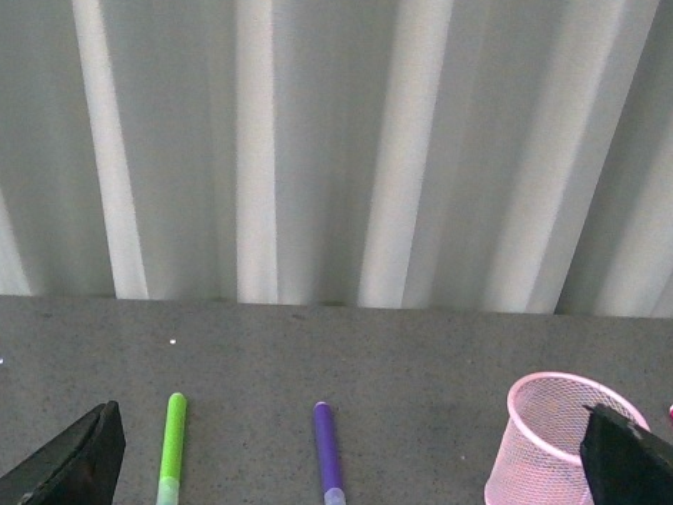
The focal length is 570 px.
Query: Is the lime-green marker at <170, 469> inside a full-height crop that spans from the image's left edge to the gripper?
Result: Yes.
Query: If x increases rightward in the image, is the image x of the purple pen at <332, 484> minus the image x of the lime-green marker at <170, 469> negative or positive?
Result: Positive.
